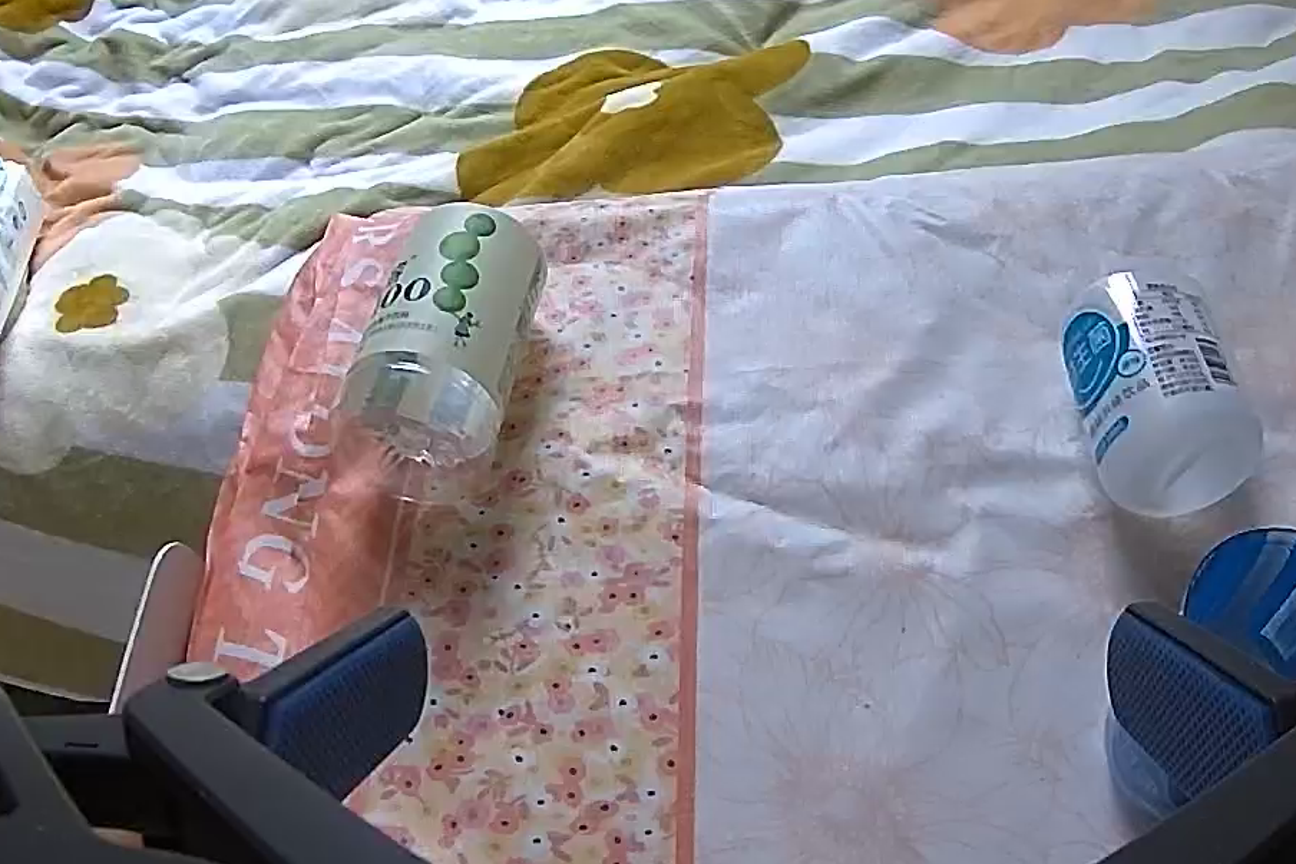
In comparison with the blue cup at (1290,612), is the floral cloth at (932,526) positioned left or right in the photo?
Answer: left
Relative to the photo, should the floral cloth at (932,526) be pushed down or up so it arrives at the pale green cup at (445,340)?
Answer: up
The pale green cup at (445,340) is fixed in place; which horizontal direction should the blue cup at (1290,612) be shifted to reach it?
Answer: left
Looking at the blue cup at (1290,612), would the floral cloth at (932,526) have to come closer to the camera or go farther from it to end up there?
Answer: closer
Across the image, toward the pale green cup at (445,340), which way does the blue label at (1161,397) need to go? Left or right?
Answer: left
Is the blue cup at (1290,612) down or up from the blue label at (1161,397), going by the image?
Answer: down
